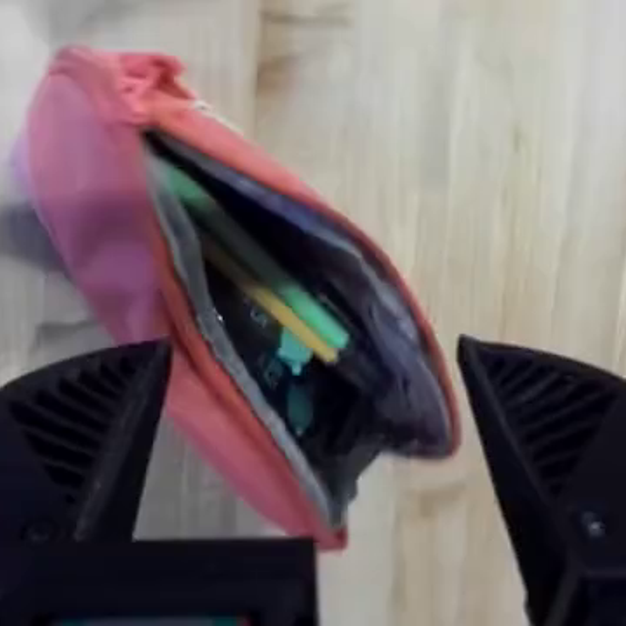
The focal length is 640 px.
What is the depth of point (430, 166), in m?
0.332
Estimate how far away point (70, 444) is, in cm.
13.8
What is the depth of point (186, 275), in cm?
22.4
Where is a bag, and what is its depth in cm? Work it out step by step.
Position in the image: (293, 400)
Edge pixels: (50, 70), (377, 453)
Span in the image = √((377 - 50)² + (453 - 70)²) = 504 px
Real span ≈ 21.8 cm
Distance = focal length × real span / span in the image = 640 × 21.8 / 504 = 27.7 cm
